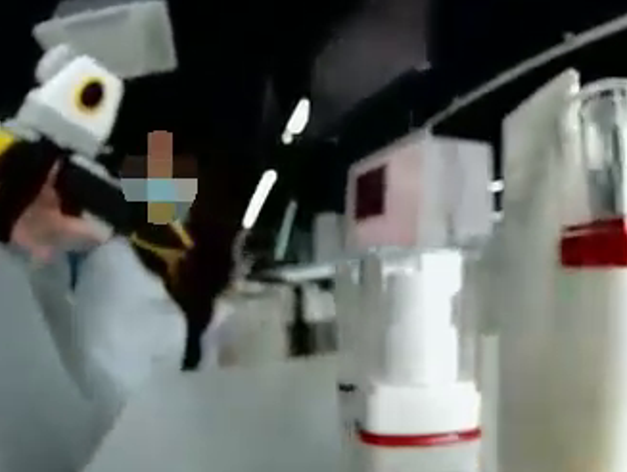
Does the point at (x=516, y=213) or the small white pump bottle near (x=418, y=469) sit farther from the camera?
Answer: The point at (x=516, y=213).
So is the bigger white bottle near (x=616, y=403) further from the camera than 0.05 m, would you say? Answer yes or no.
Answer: Yes.
